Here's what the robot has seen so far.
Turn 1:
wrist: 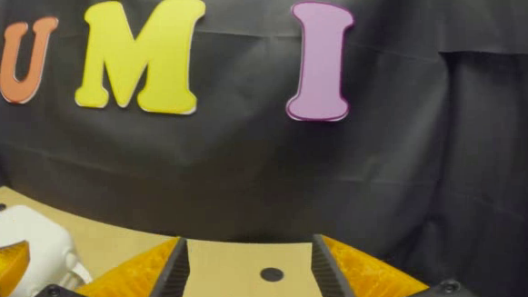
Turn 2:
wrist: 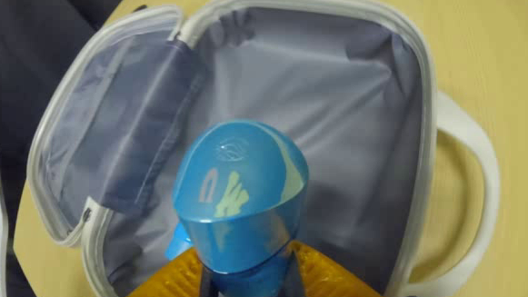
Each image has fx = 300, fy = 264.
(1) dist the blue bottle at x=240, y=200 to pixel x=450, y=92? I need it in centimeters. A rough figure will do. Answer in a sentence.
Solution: A straight line from the blue bottle at x=240, y=200 to pixel x=450, y=92 would be 28 cm long.
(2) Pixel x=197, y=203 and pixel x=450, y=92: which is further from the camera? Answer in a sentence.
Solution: Between pixel x=197, y=203 and pixel x=450, y=92, the one lying at greater depth is pixel x=450, y=92.
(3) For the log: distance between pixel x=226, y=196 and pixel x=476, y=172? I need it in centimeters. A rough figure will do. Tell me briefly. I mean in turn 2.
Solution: Straight-line distance, pixel x=226, y=196 to pixel x=476, y=172: 25 cm.
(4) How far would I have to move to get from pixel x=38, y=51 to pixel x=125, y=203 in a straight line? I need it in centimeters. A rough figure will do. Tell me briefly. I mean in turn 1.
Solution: Straight-line distance, pixel x=38, y=51 to pixel x=125, y=203: 61 cm.
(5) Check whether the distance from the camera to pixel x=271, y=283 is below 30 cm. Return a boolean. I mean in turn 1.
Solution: false
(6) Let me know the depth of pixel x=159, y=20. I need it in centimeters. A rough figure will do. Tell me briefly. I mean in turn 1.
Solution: Pixel x=159, y=20 is at a depth of 67 cm.
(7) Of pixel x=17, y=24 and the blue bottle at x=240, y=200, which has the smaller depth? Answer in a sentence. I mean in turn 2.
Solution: Weighing pixel x=17, y=24 against the blue bottle at x=240, y=200 for camera distance, the nearer is the blue bottle at x=240, y=200.
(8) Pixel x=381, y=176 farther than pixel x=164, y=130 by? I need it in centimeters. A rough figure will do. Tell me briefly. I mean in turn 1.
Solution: Relative to pixel x=164, y=130, pixel x=381, y=176 is further back by 11 cm.
